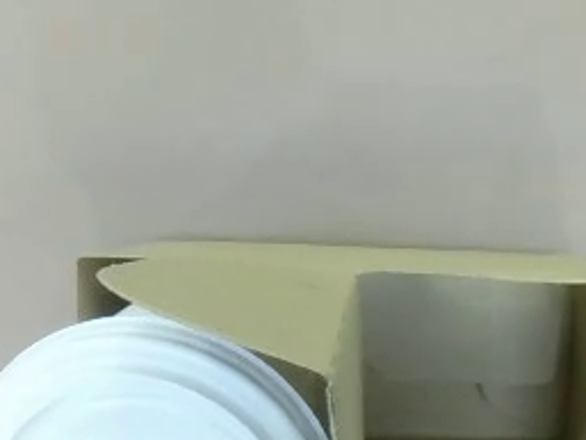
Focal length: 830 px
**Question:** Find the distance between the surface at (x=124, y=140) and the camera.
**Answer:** 34.5 cm

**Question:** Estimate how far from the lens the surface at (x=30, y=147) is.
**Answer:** 34.8 cm

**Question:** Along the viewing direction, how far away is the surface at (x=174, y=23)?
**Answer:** 34.2 cm

